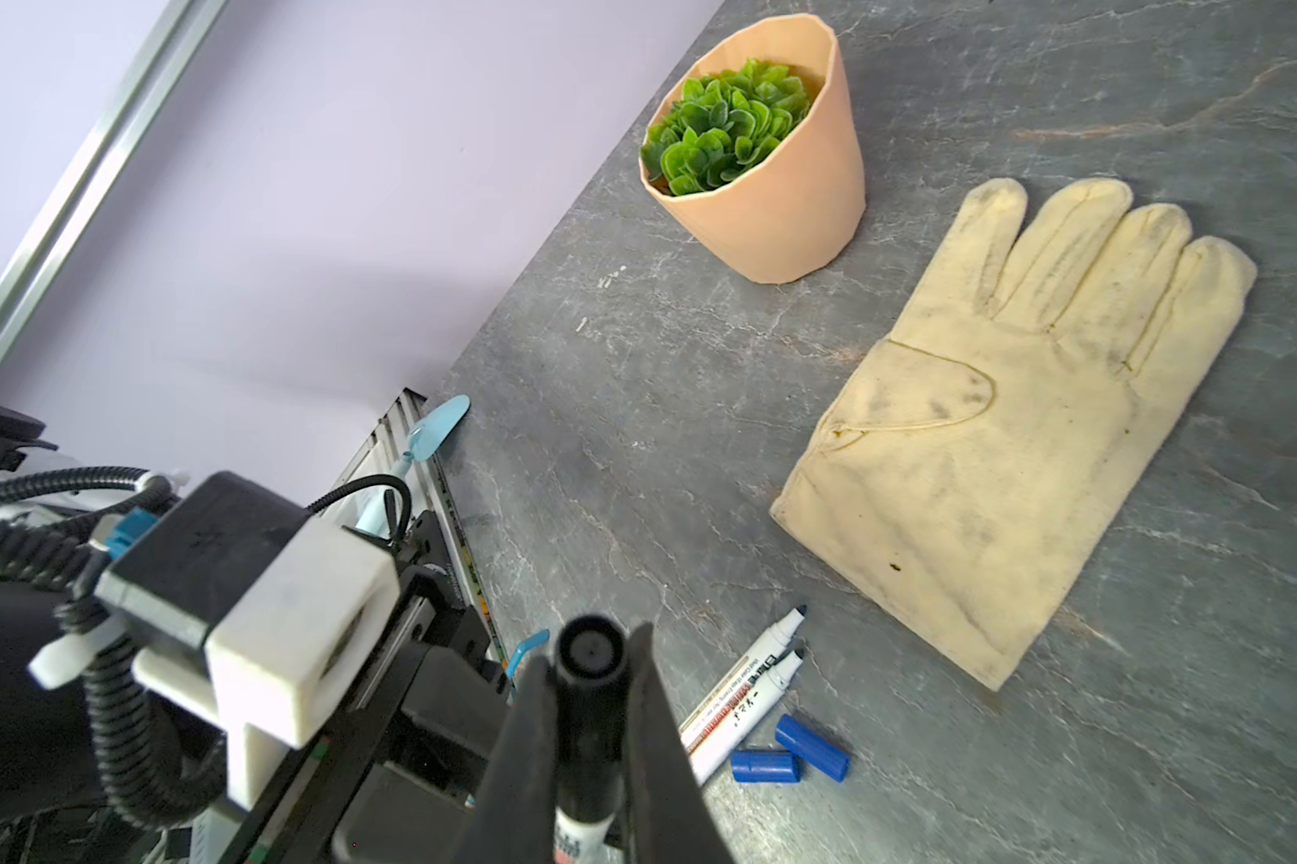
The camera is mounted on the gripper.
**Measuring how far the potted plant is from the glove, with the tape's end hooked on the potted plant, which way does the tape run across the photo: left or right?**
right

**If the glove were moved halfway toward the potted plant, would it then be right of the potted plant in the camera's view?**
yes

